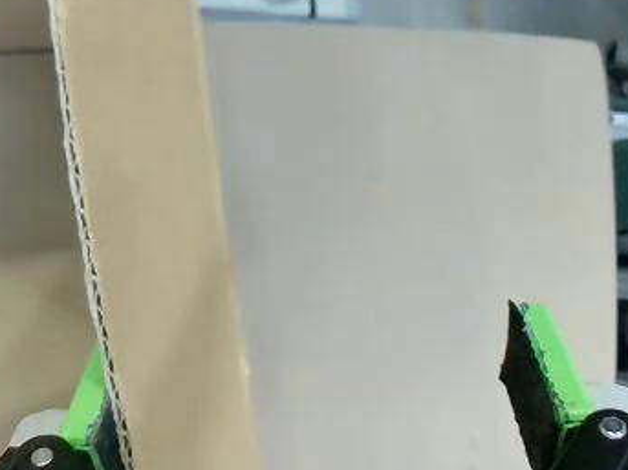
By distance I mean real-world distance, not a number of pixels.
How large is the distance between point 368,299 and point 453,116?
0.467ft

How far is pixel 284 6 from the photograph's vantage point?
1380 millimetres

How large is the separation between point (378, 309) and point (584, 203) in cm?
25.0

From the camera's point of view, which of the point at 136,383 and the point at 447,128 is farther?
the point at 447,128

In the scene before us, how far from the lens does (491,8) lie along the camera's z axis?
1.77 metres

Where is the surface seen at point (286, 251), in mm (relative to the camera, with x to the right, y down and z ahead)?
(-16, 9, 380)

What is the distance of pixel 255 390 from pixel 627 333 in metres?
1.74

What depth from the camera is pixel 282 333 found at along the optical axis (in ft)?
1.25

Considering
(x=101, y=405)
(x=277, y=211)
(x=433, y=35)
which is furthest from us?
(x=433, y=35)

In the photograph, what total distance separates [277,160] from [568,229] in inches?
11.65

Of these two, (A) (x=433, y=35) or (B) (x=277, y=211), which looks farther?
(A) (x=433, y=35)

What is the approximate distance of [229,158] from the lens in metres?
0.36

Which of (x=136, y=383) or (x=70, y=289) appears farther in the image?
(x=70, y=289)

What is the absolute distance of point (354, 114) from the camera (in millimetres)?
403

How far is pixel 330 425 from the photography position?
40.7 centimetres

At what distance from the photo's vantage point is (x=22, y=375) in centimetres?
28.8

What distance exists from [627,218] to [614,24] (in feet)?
2.76

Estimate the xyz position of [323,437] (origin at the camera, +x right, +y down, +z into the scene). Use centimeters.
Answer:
(0.6, 12.7, 40.3)

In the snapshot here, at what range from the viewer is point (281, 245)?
378mm

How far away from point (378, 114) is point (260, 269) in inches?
4.96

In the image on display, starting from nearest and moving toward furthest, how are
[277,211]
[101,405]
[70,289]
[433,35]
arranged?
[101,405], [70,289], [277,211], [433,35]

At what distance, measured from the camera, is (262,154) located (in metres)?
0.37

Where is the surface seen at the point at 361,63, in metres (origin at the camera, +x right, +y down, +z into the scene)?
(0.030, -0.107, 0.405)
